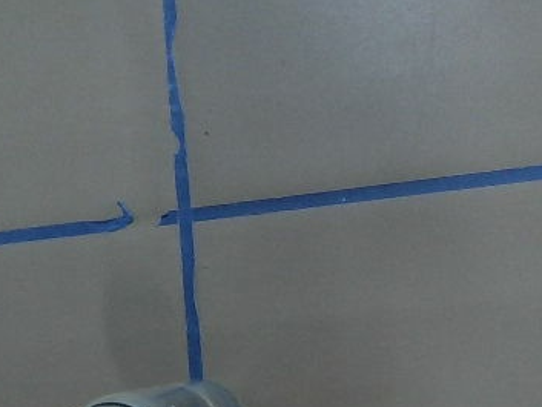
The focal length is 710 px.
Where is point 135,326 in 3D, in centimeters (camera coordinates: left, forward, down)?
(9.5, 49.7, 8.6)

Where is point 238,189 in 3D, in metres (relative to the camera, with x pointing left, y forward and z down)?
(0.022, 0.501, -0.009)

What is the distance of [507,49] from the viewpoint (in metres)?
0.48

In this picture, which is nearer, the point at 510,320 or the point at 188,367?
the point at 510,320

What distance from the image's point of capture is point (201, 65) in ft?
1.71

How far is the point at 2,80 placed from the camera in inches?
21.54

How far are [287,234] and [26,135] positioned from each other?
209mm

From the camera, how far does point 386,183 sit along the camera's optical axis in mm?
484

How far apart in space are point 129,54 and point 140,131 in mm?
59

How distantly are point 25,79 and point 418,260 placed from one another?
0.32 metres

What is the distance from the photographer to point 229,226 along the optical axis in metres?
0.50

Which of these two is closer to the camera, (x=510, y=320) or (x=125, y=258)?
(x=510, y=320)

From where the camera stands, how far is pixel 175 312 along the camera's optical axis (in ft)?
1.62

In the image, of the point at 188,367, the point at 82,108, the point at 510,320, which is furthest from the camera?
the point at 82,108

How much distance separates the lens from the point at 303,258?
0.48m

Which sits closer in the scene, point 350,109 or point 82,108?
point 350,109

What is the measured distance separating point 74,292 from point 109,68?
16.6 centimetres

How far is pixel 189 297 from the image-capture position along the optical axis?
494 mm

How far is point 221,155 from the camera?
50.7 centimetres

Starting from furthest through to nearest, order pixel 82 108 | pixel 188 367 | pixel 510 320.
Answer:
pixel 82 108 > pixel 188 367 > pixel 510 320

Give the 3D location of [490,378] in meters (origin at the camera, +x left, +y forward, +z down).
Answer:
(-0.143, 0.450, 0.114)

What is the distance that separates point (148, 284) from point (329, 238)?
0.13 metres

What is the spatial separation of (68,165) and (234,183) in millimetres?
125
